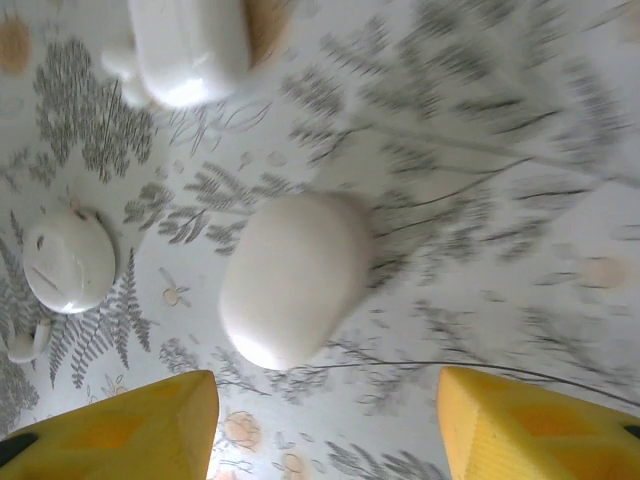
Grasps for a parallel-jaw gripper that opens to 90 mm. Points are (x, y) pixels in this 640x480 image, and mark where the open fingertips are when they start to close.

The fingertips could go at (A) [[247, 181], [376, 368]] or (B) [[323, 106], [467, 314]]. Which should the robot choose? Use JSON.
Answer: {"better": "A", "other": "misses"}

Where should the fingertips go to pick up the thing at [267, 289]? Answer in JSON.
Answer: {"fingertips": [[236, 228], [382, 327]]}

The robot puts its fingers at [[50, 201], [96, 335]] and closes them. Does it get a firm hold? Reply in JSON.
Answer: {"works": true}

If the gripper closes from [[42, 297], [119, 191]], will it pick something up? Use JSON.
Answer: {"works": true}

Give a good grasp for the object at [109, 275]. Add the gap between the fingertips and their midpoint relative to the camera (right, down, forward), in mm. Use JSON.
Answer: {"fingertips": [[69, 188], [99, 330]], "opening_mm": 71, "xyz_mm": [-116, 10, 189]}

